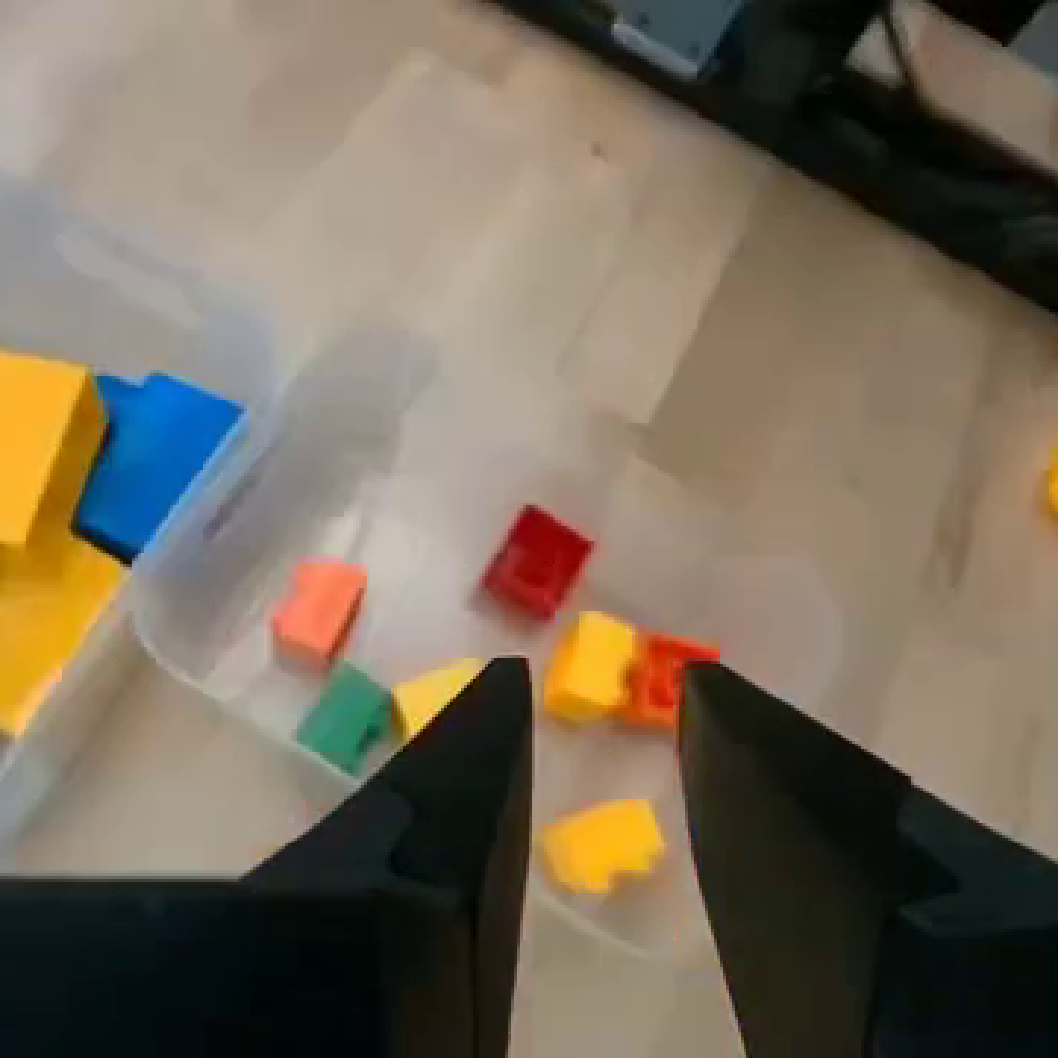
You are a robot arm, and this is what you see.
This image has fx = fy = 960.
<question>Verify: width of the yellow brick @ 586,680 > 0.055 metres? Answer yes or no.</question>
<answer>No.</answer>
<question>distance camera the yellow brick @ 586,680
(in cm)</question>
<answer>I'd say 34.1 centimetres.</answer>
